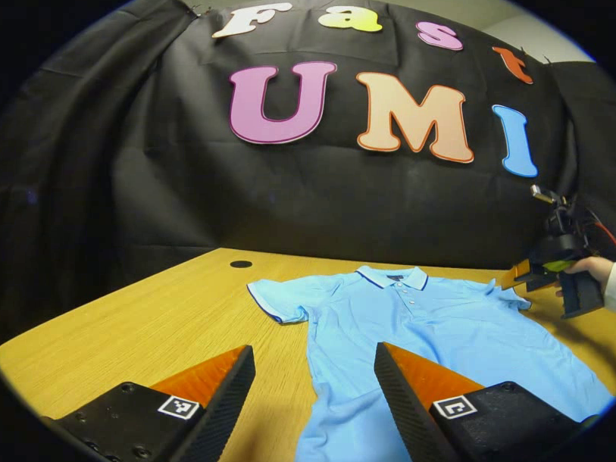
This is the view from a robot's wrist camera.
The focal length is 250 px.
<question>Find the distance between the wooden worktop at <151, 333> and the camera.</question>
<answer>222 mm</answer>
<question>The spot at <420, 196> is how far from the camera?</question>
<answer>576 mm</answer>
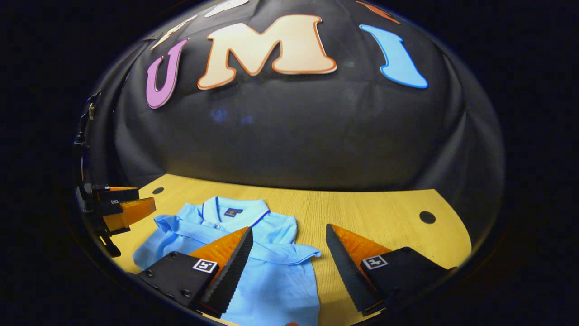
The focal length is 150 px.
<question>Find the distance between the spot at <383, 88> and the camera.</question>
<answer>244 mm</answer>
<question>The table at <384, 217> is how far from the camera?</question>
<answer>254 mm</answer>
